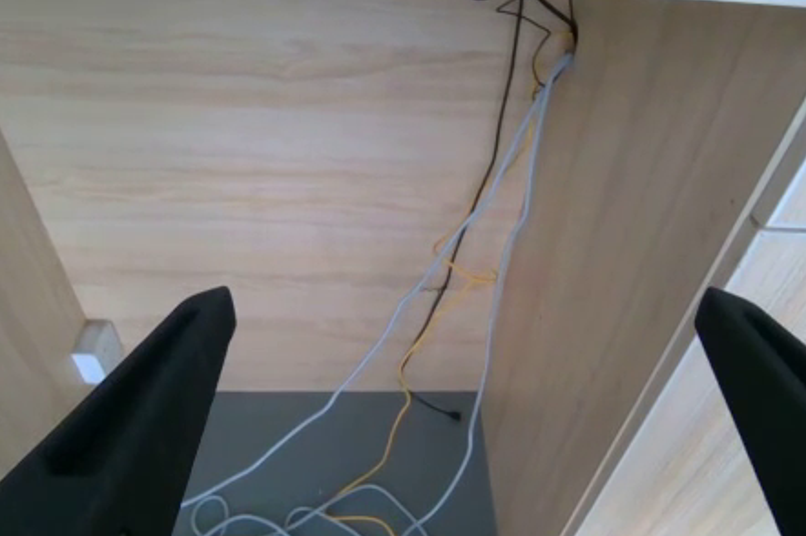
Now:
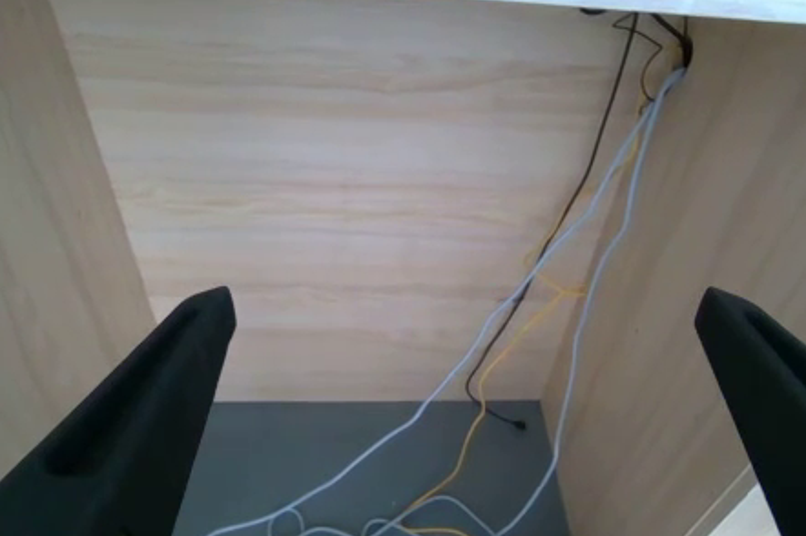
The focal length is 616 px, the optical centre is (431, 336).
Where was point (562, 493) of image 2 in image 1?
[491, 482]
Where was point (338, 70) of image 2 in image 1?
[230, 56]
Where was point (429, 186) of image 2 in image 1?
[337, 174]
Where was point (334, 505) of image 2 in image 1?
[259, 493]
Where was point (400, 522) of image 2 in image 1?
[324, 510]
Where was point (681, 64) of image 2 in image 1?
[570, 49]
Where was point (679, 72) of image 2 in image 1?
[568, 56]
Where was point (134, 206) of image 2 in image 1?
[46, 194]
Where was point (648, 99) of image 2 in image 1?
[539, 84]
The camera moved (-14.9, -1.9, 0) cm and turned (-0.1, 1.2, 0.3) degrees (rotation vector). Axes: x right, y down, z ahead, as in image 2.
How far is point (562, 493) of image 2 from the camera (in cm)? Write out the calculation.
Same point in image 1: (491, 482)
Lens distortion: small
With the camera's turn undone = (491, 482) rotated by (0.1, -1.2, -0.3) degrees = (479, 480)
Disparity in x = 479 - 562 = -83 px
Pixels from centre = 479 - 431 = 48 px
Depth = (focal length · move right - pixels from centre · move ahead) / disparity = (616 · (-14.9) - 48 · 0) / (-83) = (-9178.4 - 0) / (-83) = -9178.4 / (-83) = 110.6 cm
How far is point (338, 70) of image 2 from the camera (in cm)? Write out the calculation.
Same point in image 1: (230, 56)
Lens distortion: small
With the camera's turn undone = (230, 56) rotated by (0.1, -1.2, -0.3) degrees = (214, 54)
Disparity in x = 214 - 338 = -124 px
Pixels from centre = 214 - 431 = -217 px
Depth = (focal length · move right - pixels from centre · move ahead) / disparity = (616 · (-14.9) - (-217) · 0) / (-124) = (-9178.4 - 0) / (-124) = -9178.4 / (-124) = 74.0 cm
